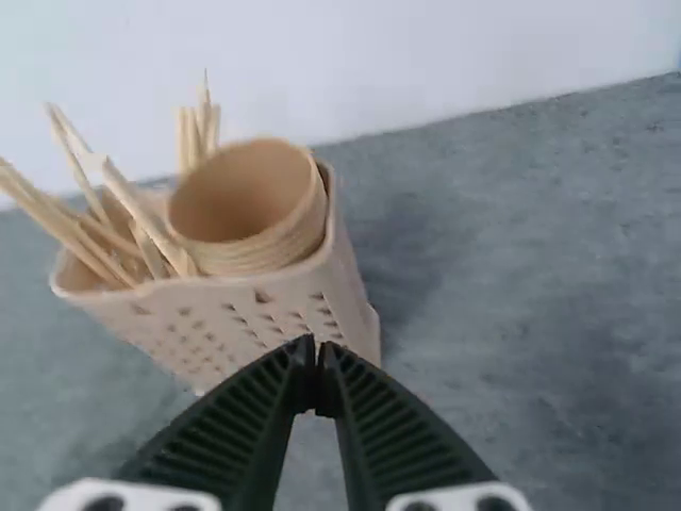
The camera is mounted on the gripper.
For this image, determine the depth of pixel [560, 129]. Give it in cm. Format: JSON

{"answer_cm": 43.0}

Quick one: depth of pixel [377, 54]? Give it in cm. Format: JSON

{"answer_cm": 43.2}

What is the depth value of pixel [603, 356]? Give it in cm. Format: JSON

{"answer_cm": 31.3}

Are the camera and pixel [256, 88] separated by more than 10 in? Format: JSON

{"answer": true}

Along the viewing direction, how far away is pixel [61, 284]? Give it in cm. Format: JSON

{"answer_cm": 24.4}

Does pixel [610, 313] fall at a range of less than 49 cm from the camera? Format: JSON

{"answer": true}

